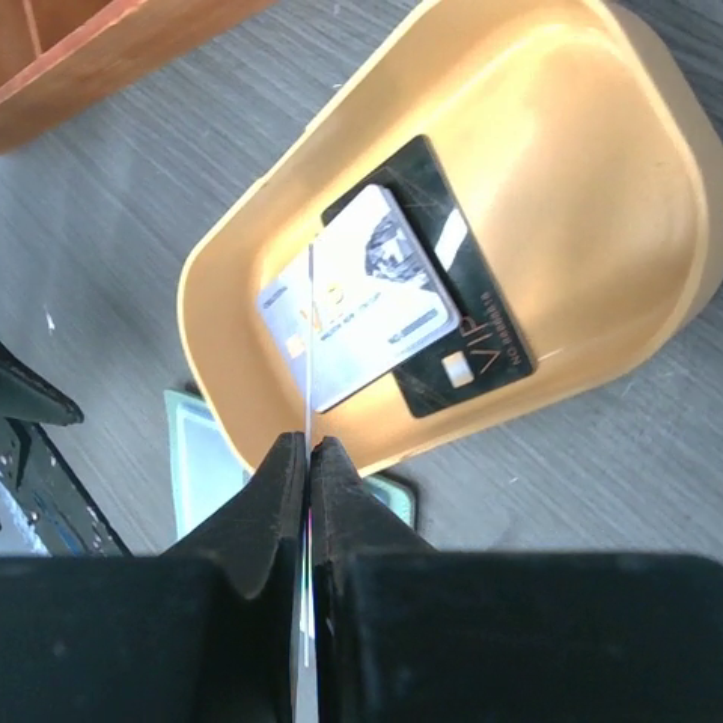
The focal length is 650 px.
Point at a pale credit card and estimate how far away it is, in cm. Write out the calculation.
Pixel: (372, 309)
Edge pixels: (314, 243), (392, 366)
Apparent size = √((392 − 314)² + (366 − 243)²) = 146 px
Actual size ≈ 5.5 cm
Distance = focal length × actual size ÷ apparent size = 650 × 5.5 ÷ 146 = 24.5 cm
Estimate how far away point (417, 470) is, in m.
0.254
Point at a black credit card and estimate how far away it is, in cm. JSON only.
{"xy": [475, 360], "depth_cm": 21.6}
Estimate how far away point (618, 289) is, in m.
0.179
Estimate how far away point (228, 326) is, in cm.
27.2
